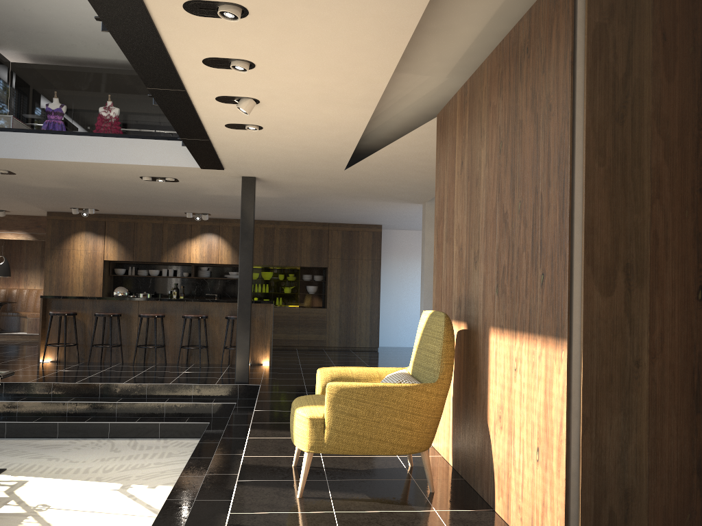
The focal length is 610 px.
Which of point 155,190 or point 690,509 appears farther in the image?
point 155,190

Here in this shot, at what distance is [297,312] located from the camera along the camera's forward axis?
505 inches

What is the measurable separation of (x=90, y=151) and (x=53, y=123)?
2187 cm

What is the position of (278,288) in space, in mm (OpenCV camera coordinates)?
(-1572, 378, 13213)

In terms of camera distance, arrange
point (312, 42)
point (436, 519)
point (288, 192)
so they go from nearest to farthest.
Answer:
point (436, 519) < point (312, 42) < point (288, 192)

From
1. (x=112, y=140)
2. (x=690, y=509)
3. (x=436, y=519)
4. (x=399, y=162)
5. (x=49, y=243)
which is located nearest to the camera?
(x=690, y=509)

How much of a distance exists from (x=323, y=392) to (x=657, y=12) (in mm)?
2924

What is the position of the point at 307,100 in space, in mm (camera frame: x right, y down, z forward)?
(-339, -1334, 4738)

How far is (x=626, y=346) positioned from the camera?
262 centimetres

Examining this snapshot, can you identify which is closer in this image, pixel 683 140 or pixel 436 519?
pixel 683 140

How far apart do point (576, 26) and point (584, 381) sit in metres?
1.56

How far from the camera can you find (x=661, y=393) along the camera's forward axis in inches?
104

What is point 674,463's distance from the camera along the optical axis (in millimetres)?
2630

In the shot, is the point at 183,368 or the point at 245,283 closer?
the point at 245,283

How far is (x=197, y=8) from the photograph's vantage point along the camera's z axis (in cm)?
323

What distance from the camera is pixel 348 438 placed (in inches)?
139

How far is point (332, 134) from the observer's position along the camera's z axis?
18.8 ft

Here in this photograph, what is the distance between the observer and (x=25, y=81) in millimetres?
29303

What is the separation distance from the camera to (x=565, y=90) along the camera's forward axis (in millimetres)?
2697

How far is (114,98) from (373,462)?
29718 millimetres

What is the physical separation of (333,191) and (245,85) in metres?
4.55

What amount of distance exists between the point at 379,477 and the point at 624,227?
228 centimetres

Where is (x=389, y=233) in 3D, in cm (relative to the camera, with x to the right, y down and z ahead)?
(89, -88, 1401)
